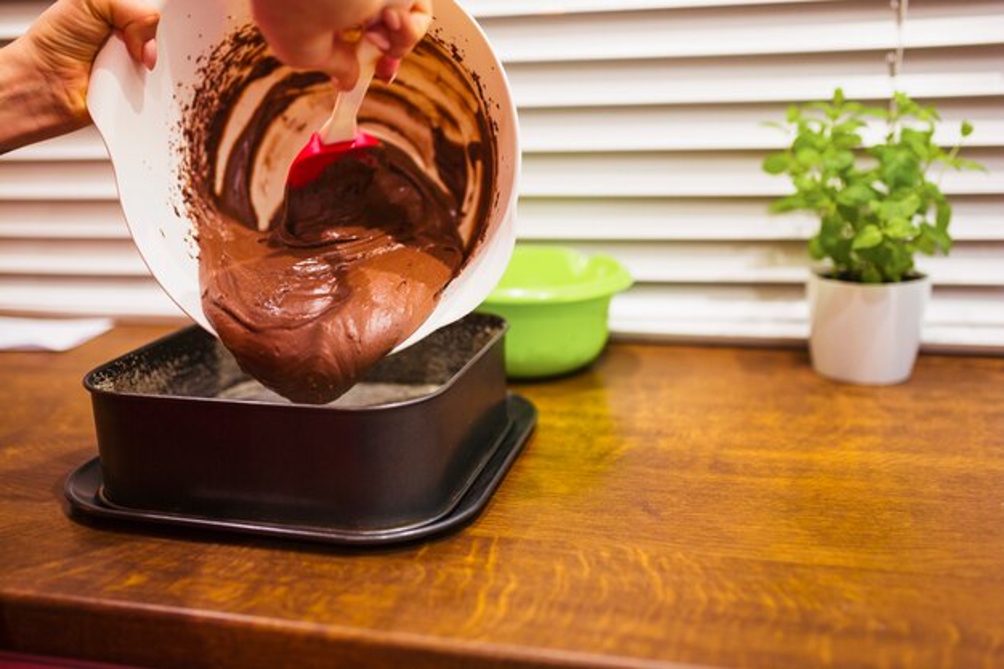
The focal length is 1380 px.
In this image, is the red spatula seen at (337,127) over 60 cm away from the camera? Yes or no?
yes
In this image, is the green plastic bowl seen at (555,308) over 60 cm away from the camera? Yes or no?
yes
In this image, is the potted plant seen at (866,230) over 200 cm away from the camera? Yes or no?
no
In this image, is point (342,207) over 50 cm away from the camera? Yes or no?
yes
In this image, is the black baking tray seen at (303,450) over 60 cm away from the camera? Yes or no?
yes
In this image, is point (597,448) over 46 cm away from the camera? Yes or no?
yes
